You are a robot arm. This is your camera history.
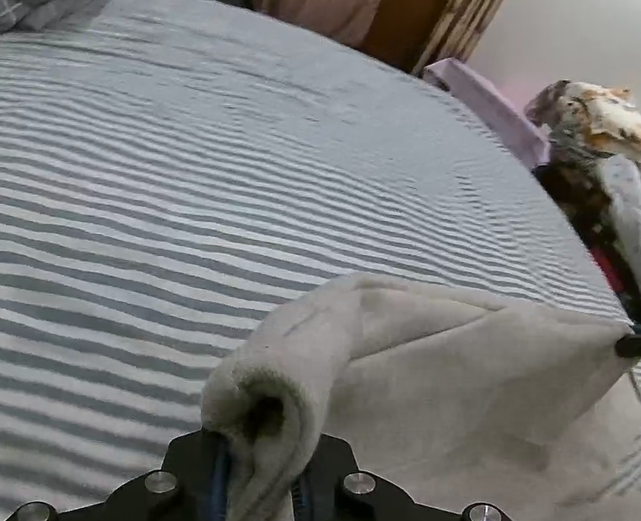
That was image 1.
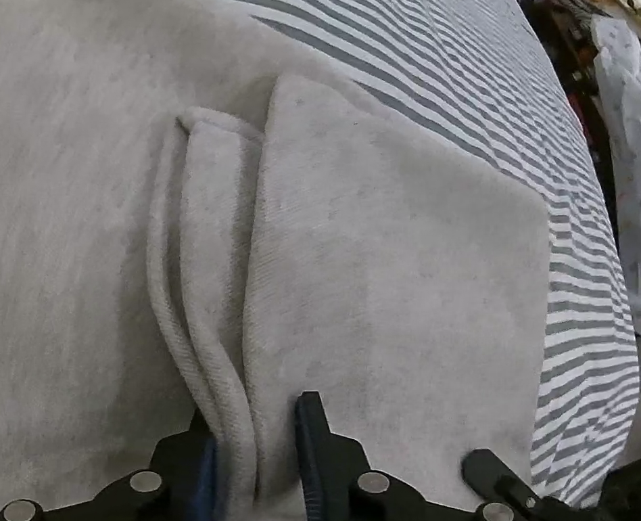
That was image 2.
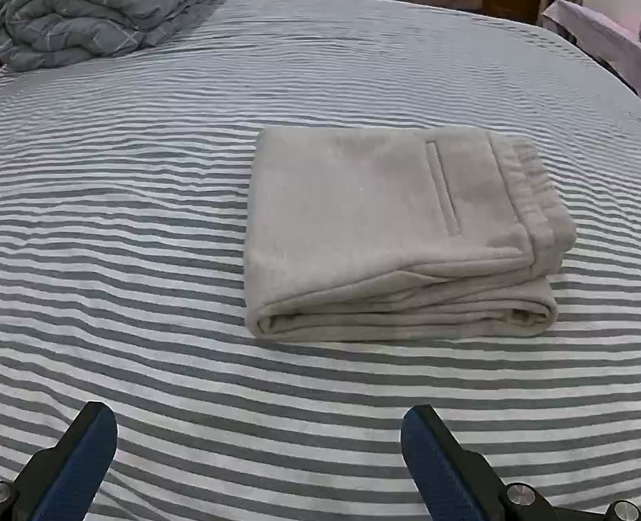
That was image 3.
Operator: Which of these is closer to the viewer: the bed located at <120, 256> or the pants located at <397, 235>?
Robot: The pants
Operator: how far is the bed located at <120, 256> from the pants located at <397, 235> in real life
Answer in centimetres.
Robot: 24.9 cm
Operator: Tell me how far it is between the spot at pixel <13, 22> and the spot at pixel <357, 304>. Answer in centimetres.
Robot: 112.7 cm
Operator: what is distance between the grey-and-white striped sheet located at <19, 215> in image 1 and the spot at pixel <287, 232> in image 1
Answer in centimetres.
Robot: 22.6 cm
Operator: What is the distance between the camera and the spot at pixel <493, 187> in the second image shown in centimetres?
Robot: 22.7 cm
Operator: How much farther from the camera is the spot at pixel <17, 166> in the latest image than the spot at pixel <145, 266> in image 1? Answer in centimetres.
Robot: 20.9 cm
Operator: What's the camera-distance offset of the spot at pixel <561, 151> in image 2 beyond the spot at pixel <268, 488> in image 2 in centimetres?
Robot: 35.4 cm
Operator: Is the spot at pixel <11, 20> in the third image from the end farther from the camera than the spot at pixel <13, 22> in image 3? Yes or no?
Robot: No
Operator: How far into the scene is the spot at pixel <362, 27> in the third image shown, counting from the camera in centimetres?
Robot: 92.9 cm
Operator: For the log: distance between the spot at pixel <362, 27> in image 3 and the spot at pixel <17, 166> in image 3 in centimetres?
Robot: 83.8 cm
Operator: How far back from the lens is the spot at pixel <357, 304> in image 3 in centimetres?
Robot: 29.8 cm
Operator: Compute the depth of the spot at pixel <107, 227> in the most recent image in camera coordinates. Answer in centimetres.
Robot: 38.7 cm
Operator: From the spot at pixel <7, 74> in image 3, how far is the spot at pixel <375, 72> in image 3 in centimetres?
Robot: 98.0 cm
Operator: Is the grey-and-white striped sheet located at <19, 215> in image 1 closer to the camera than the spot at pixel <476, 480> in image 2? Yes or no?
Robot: No
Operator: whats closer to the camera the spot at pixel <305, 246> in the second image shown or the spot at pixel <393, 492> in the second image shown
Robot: The spot at pixel <393, 492> in the second image shown
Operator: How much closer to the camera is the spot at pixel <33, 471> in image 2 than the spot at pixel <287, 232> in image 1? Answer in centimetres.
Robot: 28.6 cm
